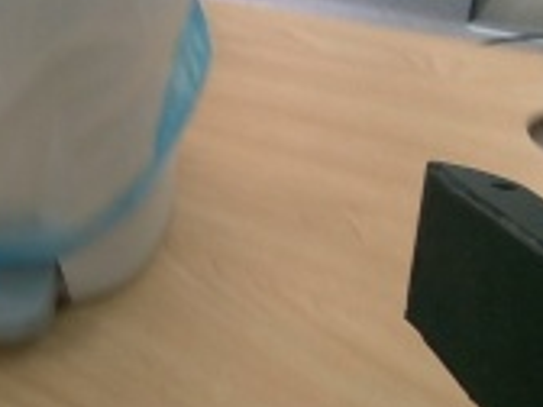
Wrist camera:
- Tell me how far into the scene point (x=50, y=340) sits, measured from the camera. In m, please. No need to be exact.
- roughly 0.31 metres
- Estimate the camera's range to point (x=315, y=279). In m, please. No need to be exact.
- roughly 0.34 metres
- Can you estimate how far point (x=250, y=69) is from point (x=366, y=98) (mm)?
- roughly 84 millimetres
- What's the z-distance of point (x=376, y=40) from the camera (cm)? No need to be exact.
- roughly 52 centimetres
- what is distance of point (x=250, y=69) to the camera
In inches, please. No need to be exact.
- roughly 19 inches
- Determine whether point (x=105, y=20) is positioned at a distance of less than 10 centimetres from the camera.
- nope
